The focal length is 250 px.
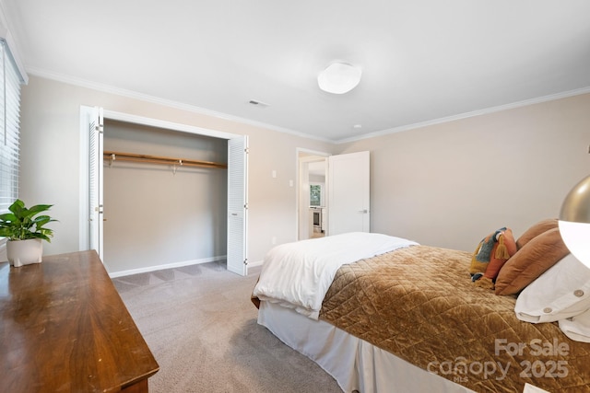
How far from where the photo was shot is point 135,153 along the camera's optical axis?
372 centimetres

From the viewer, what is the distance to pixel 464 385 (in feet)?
3.71

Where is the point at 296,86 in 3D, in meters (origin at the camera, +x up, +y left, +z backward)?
(1.27, -0.02, -2.81)

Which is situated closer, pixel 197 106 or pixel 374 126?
pixel 197 106

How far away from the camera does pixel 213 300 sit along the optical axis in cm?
283

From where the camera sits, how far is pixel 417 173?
4.19 meters

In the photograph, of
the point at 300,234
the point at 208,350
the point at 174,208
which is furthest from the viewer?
the point at 300,234

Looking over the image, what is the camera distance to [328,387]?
5.10ft

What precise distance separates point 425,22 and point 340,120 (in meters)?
2.25

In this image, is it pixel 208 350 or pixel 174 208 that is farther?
pixel 174 208

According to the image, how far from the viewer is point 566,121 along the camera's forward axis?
2971 mm

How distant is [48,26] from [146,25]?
2.46 feet

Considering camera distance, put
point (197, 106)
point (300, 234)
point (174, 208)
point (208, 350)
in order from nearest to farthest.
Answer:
point (208, 350) < point (197, 106) < point (174, 208) < point (300, 234)

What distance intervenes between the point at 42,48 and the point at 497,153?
17.2 feet

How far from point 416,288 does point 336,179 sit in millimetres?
3845

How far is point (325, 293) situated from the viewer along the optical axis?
1.69 meters

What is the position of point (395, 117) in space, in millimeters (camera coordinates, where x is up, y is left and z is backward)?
(1248, -1589, -3865)

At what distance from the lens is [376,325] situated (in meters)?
1.44

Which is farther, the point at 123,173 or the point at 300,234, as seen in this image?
the point at 300,234

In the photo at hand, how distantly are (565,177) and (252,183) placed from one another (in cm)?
418

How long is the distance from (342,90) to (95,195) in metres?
2.67

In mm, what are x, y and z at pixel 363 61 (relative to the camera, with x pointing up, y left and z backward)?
(1258, -638, -2279)

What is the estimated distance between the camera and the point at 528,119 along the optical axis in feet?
10.5
